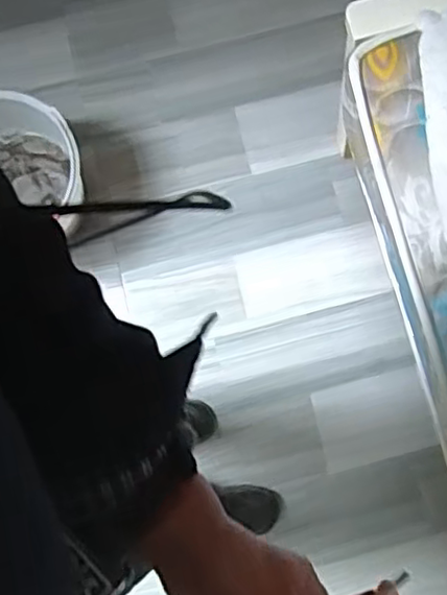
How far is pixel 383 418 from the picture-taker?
3.957 feet

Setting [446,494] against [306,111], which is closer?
[446,494]

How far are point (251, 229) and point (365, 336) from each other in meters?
0.300

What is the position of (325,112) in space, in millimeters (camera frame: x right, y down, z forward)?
(202, -367, 1300)

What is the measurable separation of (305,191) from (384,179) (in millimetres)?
460

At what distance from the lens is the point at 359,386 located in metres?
1.214

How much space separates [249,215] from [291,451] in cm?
45.0

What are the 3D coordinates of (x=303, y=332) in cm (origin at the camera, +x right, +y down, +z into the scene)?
(15.1, 6.5, 124.3)

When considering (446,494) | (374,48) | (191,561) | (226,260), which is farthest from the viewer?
(226,260)

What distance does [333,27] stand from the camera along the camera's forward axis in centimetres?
133.4

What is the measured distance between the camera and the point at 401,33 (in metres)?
0.847

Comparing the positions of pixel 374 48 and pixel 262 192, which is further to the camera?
pixel 262 192

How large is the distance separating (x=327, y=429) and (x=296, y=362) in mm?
133

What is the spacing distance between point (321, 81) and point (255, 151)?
19.3 centimetres

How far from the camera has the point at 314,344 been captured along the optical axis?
1.232 meters

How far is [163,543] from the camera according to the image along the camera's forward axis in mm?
374

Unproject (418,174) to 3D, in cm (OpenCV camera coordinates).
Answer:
(24.3, -15.3, 80.8)

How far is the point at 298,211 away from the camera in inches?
50.51

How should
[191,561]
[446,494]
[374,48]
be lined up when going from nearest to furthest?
[191,561] < [374,48] < [446,494]

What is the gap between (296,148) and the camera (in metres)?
1.301

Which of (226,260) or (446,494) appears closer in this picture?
(446,494)

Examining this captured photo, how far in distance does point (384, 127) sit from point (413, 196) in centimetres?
10.2

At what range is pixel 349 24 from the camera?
0.884 metres
